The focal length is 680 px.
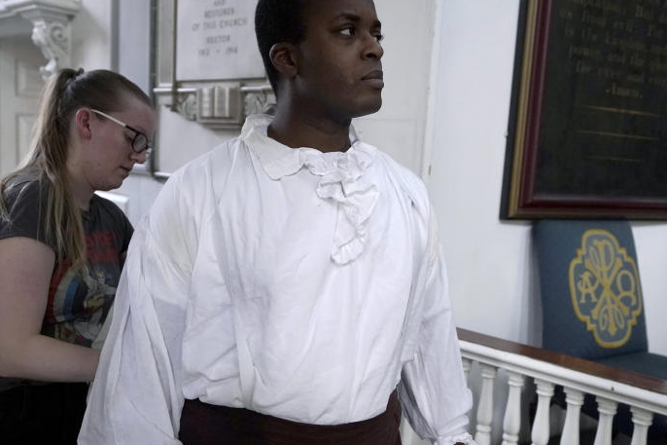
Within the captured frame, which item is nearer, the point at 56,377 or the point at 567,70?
the point at 56,377

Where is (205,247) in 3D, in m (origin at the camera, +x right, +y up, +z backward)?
(-0.19, -0.04, -1.03)

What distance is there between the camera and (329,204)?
108cm

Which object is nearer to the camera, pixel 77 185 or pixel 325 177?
pixel 325 177

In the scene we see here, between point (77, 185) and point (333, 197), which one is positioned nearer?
point (333, 197)

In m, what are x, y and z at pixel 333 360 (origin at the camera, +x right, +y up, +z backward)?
(0.00, -0.20, -1.00)

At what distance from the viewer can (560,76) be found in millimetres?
2323

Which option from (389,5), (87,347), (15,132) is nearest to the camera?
(87,347)

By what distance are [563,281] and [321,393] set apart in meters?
1.56

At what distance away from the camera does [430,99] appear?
1.97 m

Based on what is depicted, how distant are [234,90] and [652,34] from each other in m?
1.61

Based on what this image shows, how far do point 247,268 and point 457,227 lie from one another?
1.27 m

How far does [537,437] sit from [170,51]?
6.58ft

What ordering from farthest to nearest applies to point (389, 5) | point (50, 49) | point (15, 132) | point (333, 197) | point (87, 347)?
point (15, 132)
point (50, 49)
point (389, 5)
point (87, 347)
point (333, 197)

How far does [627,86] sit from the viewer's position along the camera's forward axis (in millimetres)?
2557

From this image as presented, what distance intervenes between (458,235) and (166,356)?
134 centimetres

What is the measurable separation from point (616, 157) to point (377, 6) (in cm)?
116

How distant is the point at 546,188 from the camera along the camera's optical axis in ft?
7.72

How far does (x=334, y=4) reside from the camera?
111 centimetres

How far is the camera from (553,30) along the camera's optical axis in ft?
7.44

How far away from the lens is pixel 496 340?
1.97m

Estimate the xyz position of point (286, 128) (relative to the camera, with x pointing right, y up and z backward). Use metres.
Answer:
(-0.08, 0.16, -1.15)

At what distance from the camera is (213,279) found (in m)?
1.03
